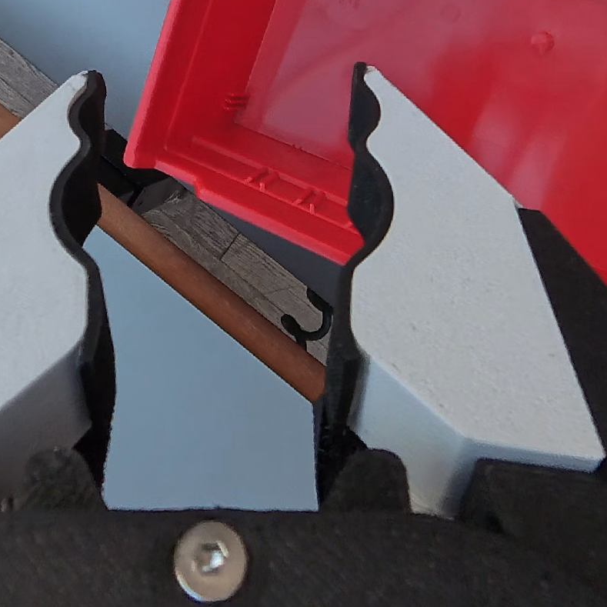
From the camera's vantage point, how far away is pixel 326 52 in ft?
0.998

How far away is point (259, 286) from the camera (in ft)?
3.950

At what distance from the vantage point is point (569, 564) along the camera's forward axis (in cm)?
6.5

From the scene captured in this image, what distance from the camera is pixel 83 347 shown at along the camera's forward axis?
0.242 ft

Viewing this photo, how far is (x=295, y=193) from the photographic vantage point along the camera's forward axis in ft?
0.891

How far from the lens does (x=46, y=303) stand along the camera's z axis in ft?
0.253
